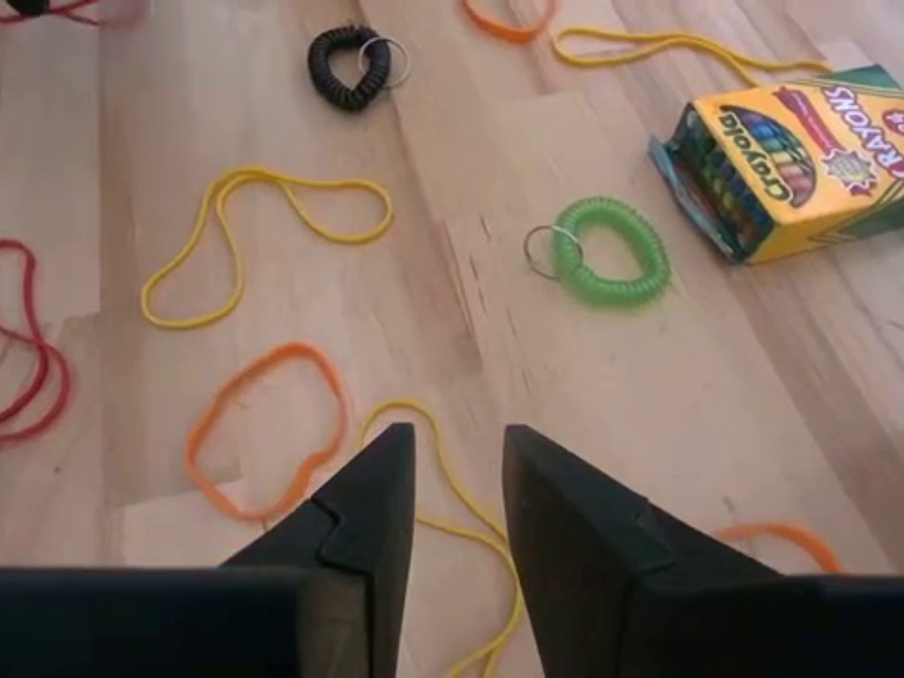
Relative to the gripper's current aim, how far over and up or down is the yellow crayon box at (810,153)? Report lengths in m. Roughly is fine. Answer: right 0.16 / up 0.04
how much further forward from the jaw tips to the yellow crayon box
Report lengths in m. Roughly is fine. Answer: 0.17
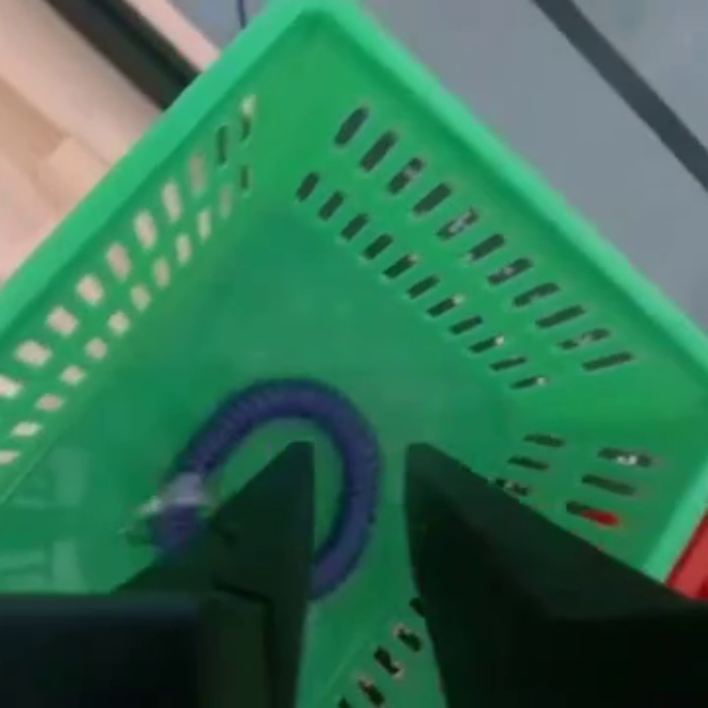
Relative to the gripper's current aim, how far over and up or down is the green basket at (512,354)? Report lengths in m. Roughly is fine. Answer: right 0.04 / up 0.00
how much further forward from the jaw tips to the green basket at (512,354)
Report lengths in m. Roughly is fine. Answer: 0.05
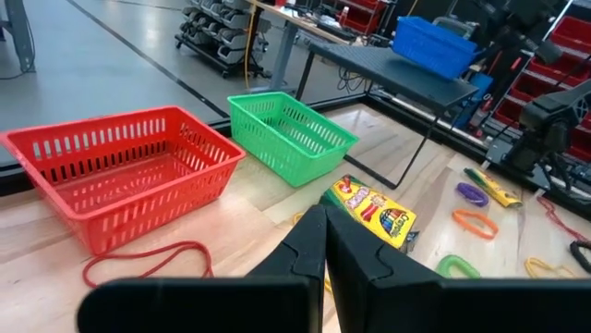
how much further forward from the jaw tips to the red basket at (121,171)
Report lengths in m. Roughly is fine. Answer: 0.18
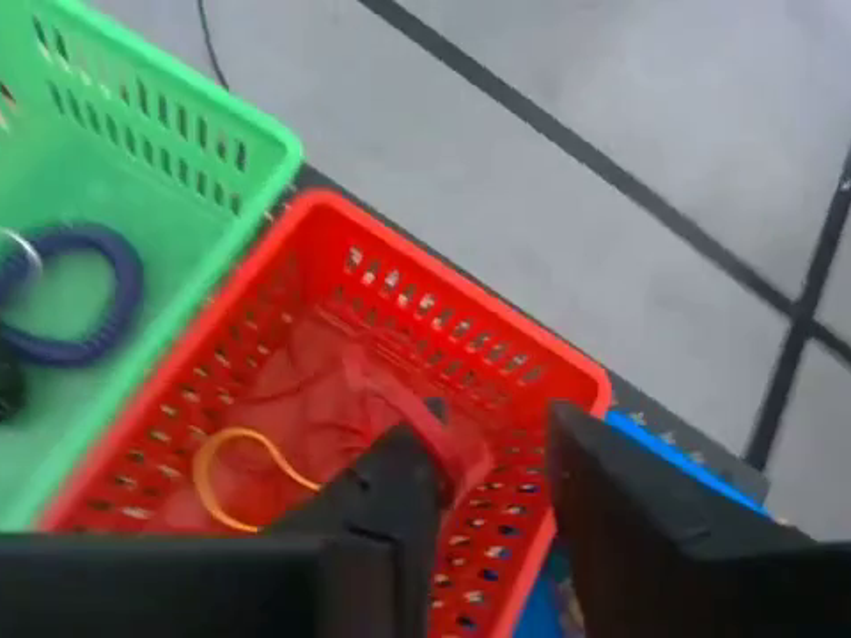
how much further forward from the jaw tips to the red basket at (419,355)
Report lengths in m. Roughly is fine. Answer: 0.10
